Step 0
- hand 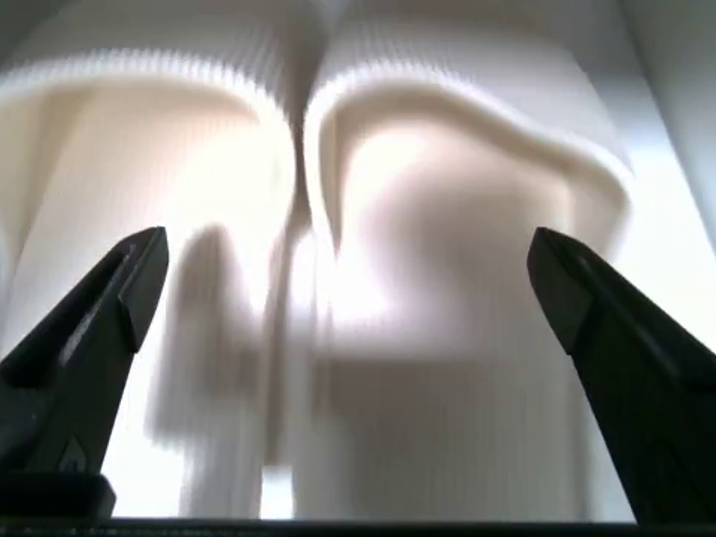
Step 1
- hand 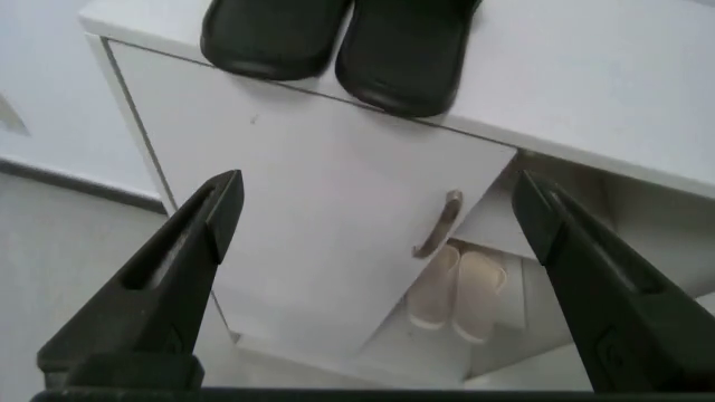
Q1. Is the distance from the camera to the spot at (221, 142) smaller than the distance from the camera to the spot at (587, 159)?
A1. No.

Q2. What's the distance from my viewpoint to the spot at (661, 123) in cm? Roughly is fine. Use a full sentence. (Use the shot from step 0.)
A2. As far as I can tell, the spot at (661, 123) is 19cm from the camera.

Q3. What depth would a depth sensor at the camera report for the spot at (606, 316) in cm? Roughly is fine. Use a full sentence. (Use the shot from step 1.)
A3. The distance between the camera and the spot at (606, 316) comes out to 8cm.

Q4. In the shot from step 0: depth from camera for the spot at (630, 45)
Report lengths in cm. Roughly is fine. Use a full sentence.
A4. Along the camera's viewing axis, the spot at (630, 45) is 20cm out.

